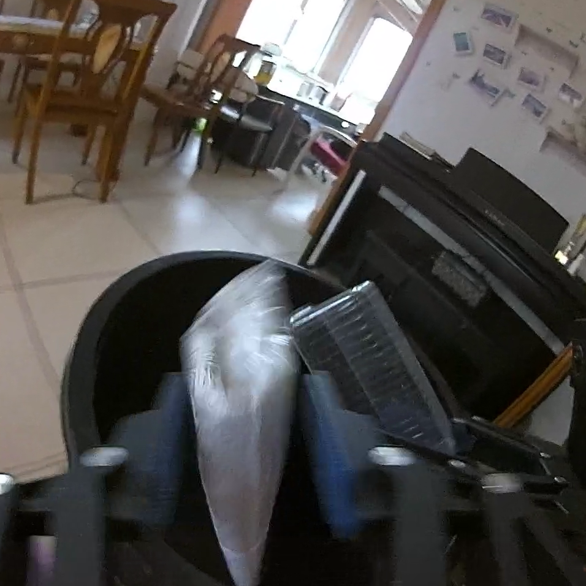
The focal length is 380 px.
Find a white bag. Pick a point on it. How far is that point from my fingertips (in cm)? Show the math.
Where the fingertips would meet: at (241, 393), depth ≈ 13.1 cm
White bag: at (255, 431), depth ≈ 9.6 cm
Forward = object depth − fingertip depth = 9.6 − 13.1 = -3.5 cm
Right of the fingertips ≈ 0.4 cm
Down from the fingertips ≈ 0.2 cm
Distance = √(forward² + right² + down²) = √((-3.5)² + 0.4² + 0.2²) = 3.5 cm
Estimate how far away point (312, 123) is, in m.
3.058
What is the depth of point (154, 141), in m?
2.229
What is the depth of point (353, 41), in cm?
374.7
